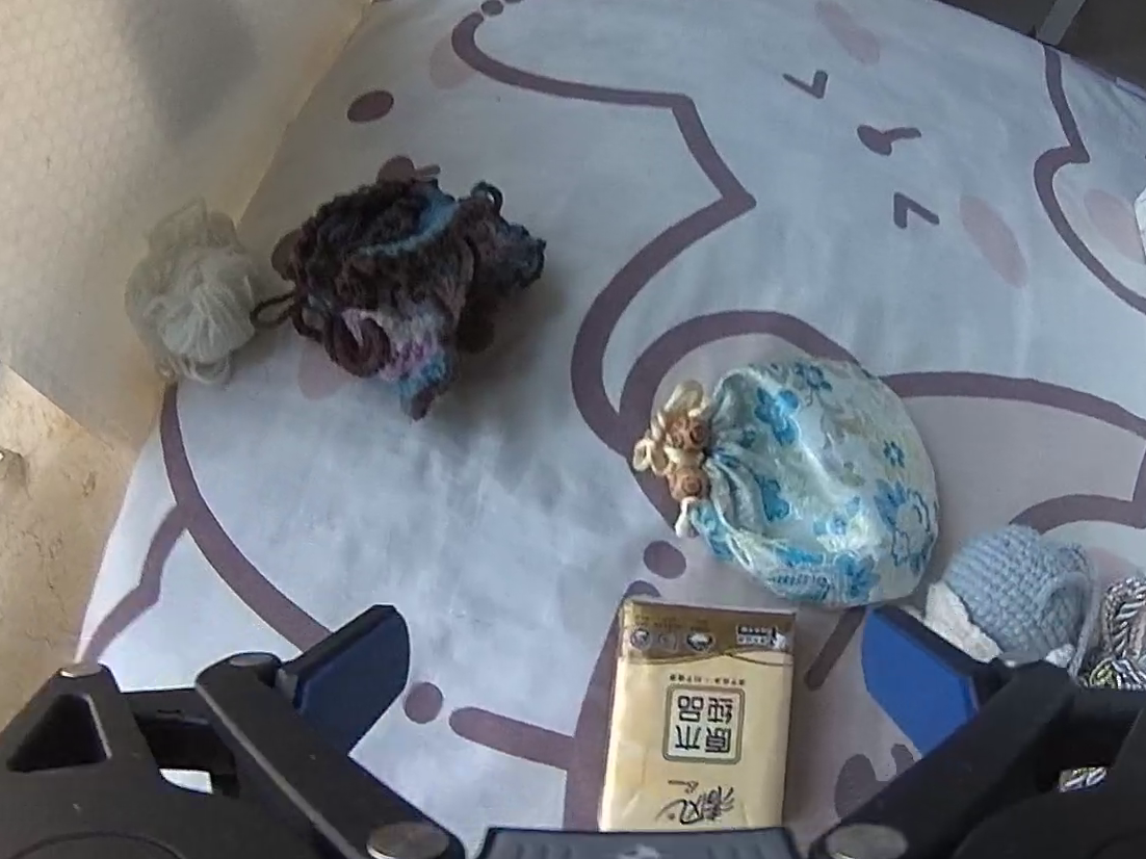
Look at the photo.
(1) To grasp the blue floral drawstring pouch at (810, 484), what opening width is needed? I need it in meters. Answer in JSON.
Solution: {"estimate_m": 0.102}
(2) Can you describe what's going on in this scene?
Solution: A gripper with blue pads is held over a pale fabric printed with pinkish-brown cartoon outlines. Spread on it are a yellow packet, a blue floral pouch, a ball of cream yarn and a dark multicoloured knitted piece. A light blue crocheted item sits near the right edge.
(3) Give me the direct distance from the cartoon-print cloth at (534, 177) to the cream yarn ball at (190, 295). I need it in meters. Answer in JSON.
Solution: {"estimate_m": 0.152}
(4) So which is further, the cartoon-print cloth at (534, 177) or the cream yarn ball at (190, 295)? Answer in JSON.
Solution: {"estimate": "cartoon-print cloth"}
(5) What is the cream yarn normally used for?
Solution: Knitting or crocheting
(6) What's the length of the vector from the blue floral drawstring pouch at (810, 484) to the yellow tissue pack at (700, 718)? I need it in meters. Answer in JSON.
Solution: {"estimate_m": 0.081}
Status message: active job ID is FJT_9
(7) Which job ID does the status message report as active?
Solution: The active job ID is FJT_9.
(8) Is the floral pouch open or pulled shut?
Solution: Pulled shut
